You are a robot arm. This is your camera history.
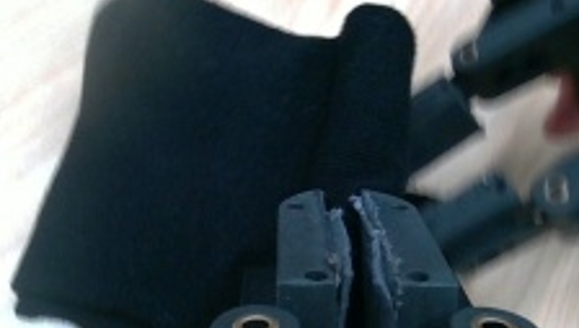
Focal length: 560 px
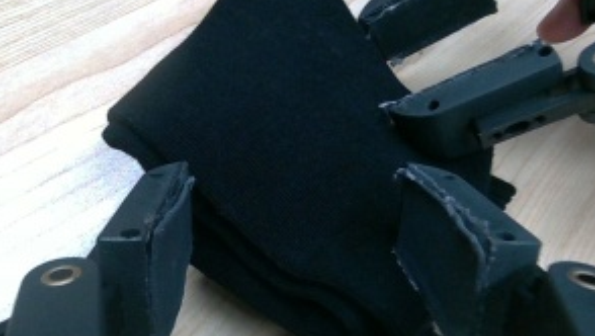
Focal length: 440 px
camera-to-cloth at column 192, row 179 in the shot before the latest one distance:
11.0 centimeters.
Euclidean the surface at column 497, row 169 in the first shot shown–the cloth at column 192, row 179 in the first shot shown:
11.4 centimeters.
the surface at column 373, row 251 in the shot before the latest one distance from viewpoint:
8.5 centimeters.
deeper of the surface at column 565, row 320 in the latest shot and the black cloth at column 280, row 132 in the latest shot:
The black cloth at column 280, row 132 in the latest shot.
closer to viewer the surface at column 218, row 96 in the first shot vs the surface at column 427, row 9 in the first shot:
The surface at column 218, row 96 in the first shot.
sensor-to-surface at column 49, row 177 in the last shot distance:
11.7 centimeters.
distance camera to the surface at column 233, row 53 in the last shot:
10.5 centimeters.
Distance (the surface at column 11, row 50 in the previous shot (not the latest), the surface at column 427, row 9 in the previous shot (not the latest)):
16.1 centimeters.
